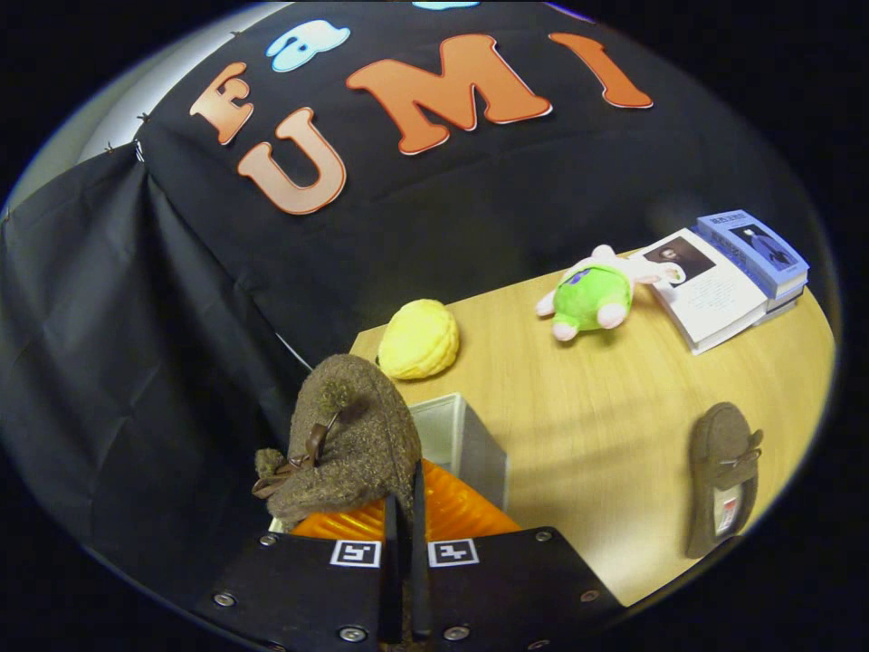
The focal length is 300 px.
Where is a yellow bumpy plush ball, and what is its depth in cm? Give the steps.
Pixel: (417, 339)
Opposite edges: (378, 343), (460, 336)
Span in the image = √((460 − 378)² + (343 − 336)²) = 82 px
True span ≈ 14.4 cm
Depth = focal length × true span / span in the image = 300 × 14.4 / 82 = 52.7 cm
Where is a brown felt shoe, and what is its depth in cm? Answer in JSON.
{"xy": [354, 444], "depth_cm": 12.6}
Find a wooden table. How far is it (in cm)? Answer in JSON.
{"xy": [607, 426], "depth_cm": 29.5}
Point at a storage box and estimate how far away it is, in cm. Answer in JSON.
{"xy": [467, 439], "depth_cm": 23.2}
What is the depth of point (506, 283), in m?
0.685
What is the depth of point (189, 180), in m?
0.600
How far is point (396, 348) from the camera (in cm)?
51.0
